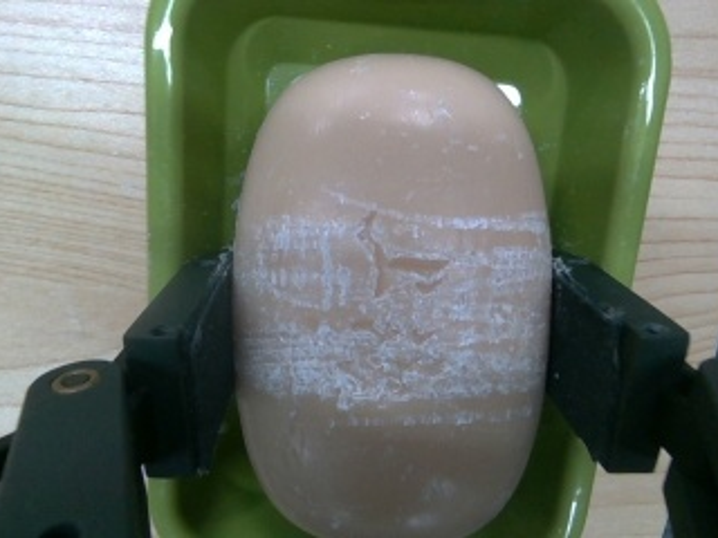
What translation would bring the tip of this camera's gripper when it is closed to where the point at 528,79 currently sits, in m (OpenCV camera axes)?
(0.031, -0.050, 0.001)

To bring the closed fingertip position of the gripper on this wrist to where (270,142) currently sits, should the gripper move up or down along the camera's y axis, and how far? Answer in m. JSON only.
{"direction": "up", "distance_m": 0.027}

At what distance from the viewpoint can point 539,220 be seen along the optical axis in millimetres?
79

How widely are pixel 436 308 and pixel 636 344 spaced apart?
0.092ft

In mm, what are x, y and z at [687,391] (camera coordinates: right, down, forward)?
(47, 18, 70)

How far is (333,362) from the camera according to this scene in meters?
0.08

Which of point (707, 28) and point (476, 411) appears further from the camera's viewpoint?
point (707, 28)

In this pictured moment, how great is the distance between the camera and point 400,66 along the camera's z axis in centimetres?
7.7

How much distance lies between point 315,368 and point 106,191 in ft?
0.26

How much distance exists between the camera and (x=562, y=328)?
84 millimetres

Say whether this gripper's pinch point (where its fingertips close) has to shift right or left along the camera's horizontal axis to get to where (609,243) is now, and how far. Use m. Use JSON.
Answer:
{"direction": "right", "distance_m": 0.035}

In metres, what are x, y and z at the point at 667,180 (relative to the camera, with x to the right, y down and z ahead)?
(0.079, -0.023, 0.125)

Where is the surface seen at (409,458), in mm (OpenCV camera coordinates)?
(8, 31, 80)

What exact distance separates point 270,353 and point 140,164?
2.76 inches

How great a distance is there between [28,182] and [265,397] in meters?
0.09

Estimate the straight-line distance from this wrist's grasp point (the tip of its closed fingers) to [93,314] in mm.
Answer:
80

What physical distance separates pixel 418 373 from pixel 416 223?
24 millimetres

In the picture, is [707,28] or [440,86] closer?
[440,86]

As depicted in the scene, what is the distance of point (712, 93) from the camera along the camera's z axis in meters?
0.12

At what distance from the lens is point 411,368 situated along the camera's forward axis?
0.08m

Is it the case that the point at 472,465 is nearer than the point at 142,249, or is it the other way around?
the point at 472,465

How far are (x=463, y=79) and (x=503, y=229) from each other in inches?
0.97

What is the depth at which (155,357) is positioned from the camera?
0.07m

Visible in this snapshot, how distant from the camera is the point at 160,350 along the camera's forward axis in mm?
66

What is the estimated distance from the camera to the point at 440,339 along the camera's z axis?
76 mm
